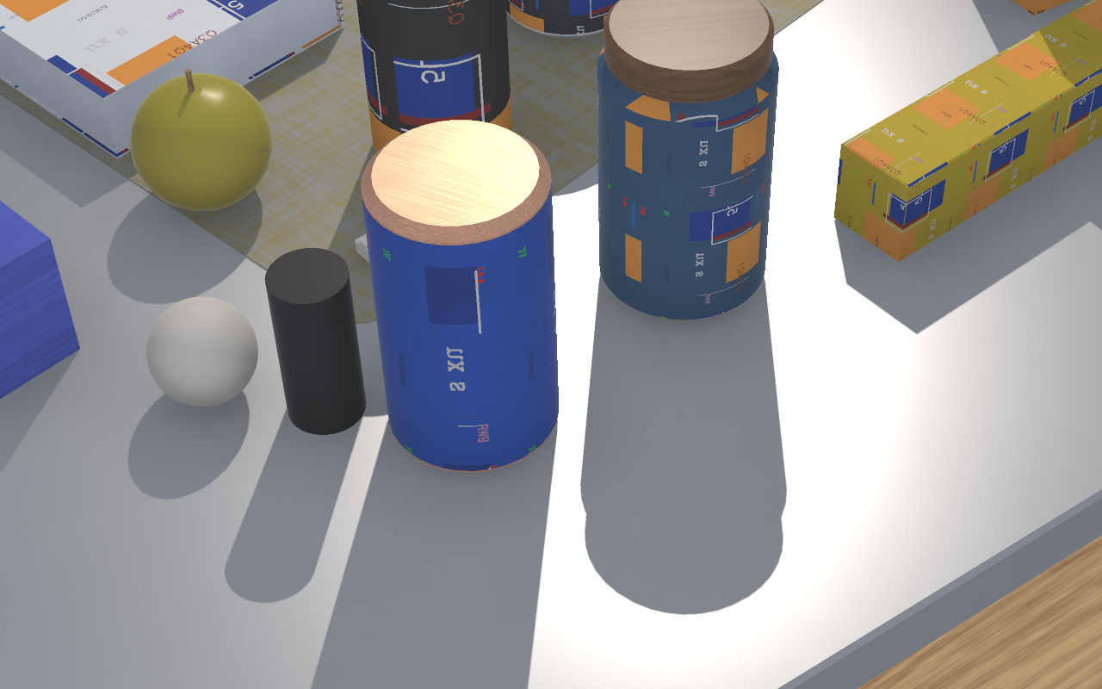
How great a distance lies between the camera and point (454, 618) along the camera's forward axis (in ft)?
2.242

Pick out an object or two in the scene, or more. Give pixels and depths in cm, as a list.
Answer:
- cylinder [316,340]: 71.4 cm
- can [464,293]: 66.4 cm

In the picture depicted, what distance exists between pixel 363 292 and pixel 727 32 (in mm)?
192

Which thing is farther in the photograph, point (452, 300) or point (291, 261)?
point (291, 261)

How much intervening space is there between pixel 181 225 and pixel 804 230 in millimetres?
269

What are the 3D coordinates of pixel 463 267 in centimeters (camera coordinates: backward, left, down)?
(-65.6, 3.0, -2.6)

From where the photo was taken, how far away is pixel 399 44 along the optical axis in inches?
31.64

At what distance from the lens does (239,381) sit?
74.4 centimetres

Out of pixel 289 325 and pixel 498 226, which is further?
pixel 289 325

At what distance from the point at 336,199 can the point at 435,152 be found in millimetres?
181

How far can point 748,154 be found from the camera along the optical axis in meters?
0.733

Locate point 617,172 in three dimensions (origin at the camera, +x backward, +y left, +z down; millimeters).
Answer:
(-745, -26, -66)

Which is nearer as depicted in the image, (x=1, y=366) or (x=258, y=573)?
(x=258, y=573)

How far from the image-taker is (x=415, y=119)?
0.829 metres

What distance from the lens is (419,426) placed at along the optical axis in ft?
2.355

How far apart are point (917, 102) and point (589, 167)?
146 mm

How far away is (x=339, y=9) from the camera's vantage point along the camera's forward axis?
0.935 m

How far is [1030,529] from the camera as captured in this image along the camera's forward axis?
706 millimetres
